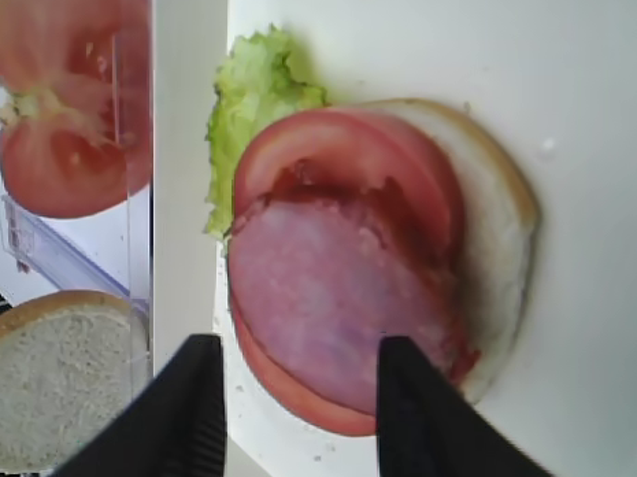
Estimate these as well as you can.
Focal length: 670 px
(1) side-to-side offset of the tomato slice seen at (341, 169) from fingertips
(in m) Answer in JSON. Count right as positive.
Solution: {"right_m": 0.010}
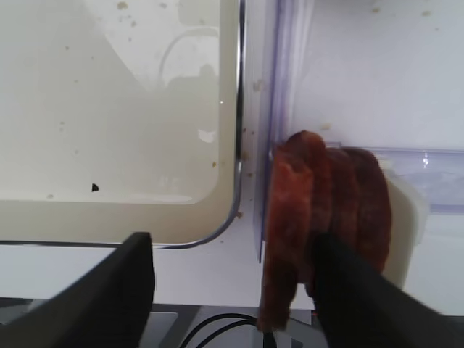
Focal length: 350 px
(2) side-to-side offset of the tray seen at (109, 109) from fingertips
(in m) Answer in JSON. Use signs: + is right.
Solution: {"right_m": -0.058}
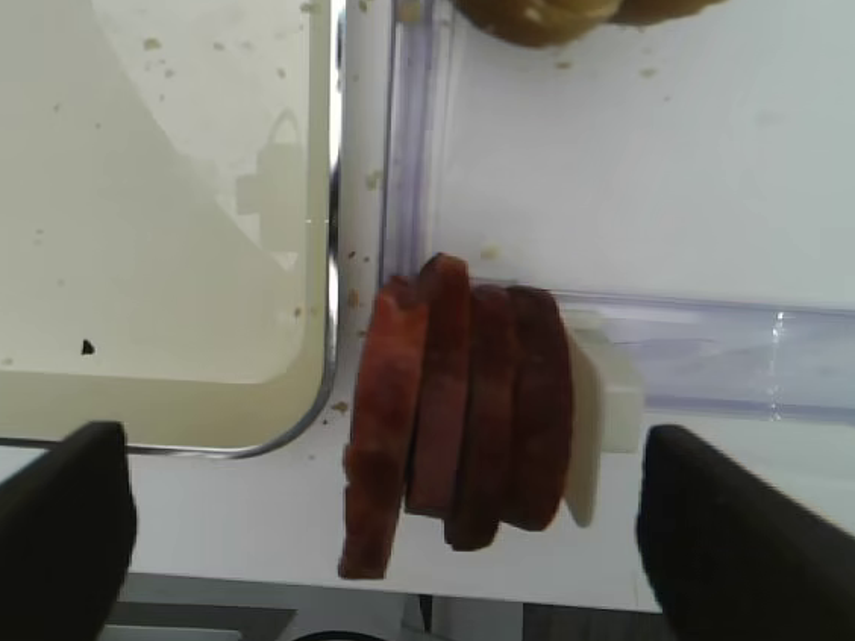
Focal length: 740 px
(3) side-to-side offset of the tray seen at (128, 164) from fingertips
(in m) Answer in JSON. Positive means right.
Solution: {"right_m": -0.070}
